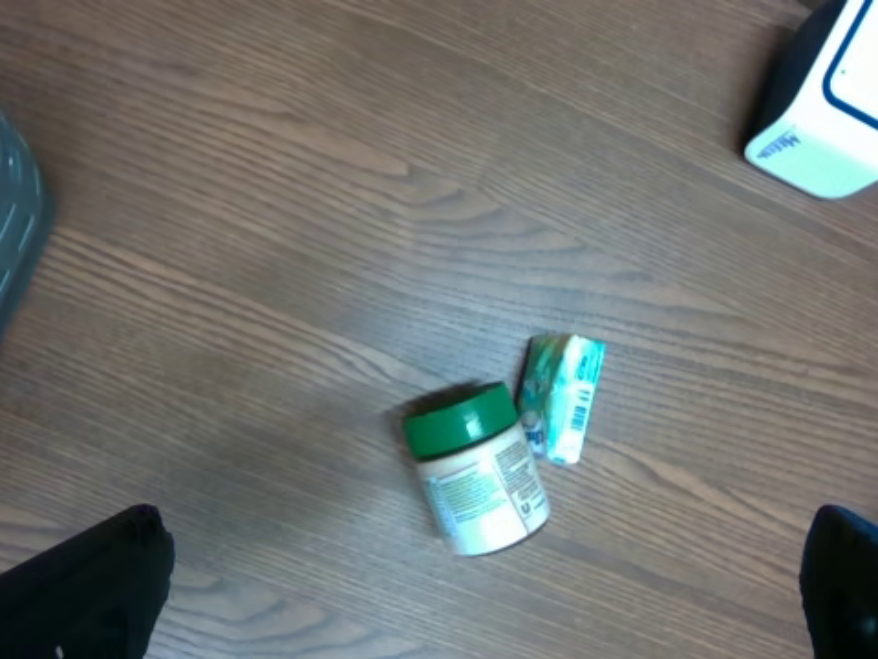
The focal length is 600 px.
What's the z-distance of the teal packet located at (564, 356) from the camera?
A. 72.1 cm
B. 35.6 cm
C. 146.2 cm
B
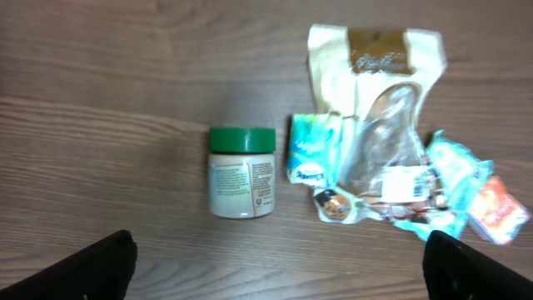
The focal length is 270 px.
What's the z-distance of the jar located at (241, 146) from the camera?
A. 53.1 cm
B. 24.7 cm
B
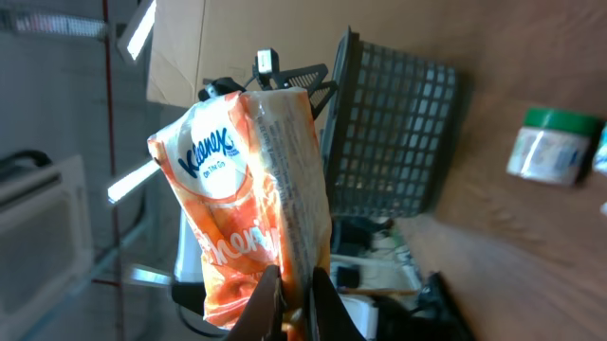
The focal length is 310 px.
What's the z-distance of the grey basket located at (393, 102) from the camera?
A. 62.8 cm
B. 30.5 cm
A
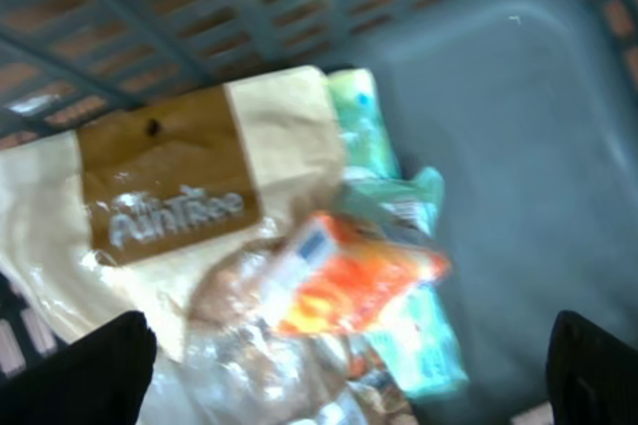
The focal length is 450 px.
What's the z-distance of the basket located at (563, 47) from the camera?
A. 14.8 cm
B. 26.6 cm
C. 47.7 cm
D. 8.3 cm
B
